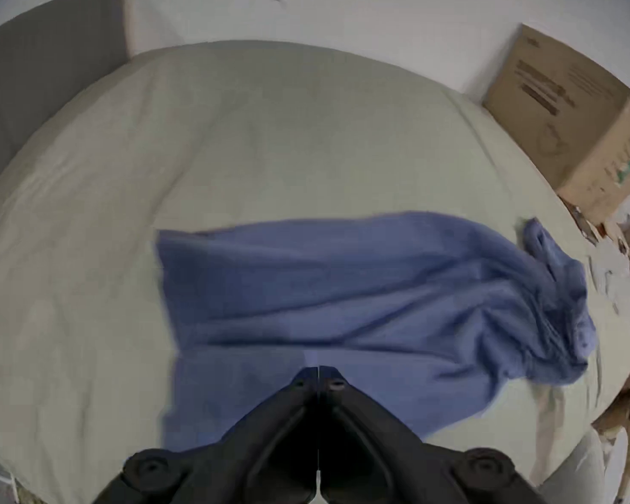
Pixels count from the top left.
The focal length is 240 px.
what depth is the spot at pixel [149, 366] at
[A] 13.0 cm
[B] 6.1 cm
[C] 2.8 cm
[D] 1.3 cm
A
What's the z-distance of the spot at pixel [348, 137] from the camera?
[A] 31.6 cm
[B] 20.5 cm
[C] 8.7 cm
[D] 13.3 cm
A
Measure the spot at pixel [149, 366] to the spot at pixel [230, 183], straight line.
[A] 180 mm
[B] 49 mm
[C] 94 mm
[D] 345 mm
A
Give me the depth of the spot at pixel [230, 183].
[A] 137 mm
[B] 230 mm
B
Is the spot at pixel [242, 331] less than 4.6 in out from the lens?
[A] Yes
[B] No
B
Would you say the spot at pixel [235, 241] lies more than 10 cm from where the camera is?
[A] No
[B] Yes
B
